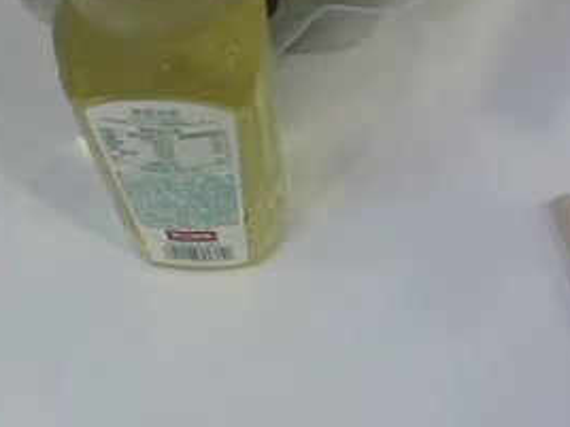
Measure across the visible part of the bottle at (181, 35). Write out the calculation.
True size: about 6.0 cm
Edges: (55, 52), (266, 25)
Size in pixels = sqrt((266 - 55)^2 + (52 - 25)^2) = 213 px
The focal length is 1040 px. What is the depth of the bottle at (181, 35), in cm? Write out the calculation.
Distance = focal length * true size / size in pixels = 1040 * 6.0 / 213 = 29.3 cm
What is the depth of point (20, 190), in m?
0.426
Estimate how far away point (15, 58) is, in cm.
44.7
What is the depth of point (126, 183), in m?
0.349
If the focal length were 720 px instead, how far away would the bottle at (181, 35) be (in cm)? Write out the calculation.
Distance = focal length * true size / size in pixels = 720 * 6.0 / 213 = 20.3 cm
